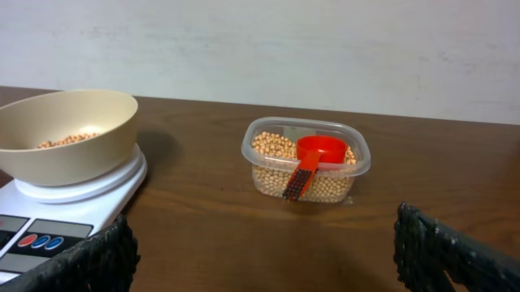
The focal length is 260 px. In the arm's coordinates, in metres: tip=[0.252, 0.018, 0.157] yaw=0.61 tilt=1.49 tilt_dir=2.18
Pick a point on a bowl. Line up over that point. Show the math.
Bowl: pixel (47, 117)
Spot straight below the gripper: below the image
Error right in the image ≈ -0.289 m
Error up in the image ≈ 0.265 m
Image right, in the arm's axes = (cos(yaw), sin(yaw)) = (cos(0.61), sin(0.61)) = (0.820, 0.573)
Image up, in the arm's axes = (-sin(yaw), cos(yaw)) = (-0.573, 0.820)
Move = error right × image right + error up × image up = -0.289 × (0.820, 0.573) + 0.265 × (-0.573, 0.820) = (-0.389, 0.052) m
Target = tip + move = (0.252, 0.018) + (-0.389, 0.052) = (-0.137, 0.070) m
Length of the move = √((-0.389)² + 0.052²) = 0.392 m
Already lined up (within 0.02 m)? 0.392 ≥ 0.02, so no
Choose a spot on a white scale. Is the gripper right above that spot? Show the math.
White scale: pixel (51, 215)
Spot straight below the gripper: below the image
Error right in the image ≈ -0.219 m
Error up in the image ≈ 0.143 m
Image right, in the arm's axes = (cos(yaw), sin(yaw)) = (cos(0.61), sin(0.61)) = (0.820, 0.573)
Image up, in the arm's axes = (-sin(yaw), cos(yaw)) = (-0.573, 0.820)
Move = error right × image right + error up × image up = -0.219 × (0.820, 0.573) + 0.143 × (-0.573, 0.820) = (-0.262, -0.008) m
Target = tip + move = (0.252, 0.018) + (-0.262, -0.008) = (-0.010, 0.010) m
Length of the move = √((-0.262)² + (-0.008)²) = 0.262 m
Lined up (within 0.02 m)? 0.262 ≥ 0.02, so no
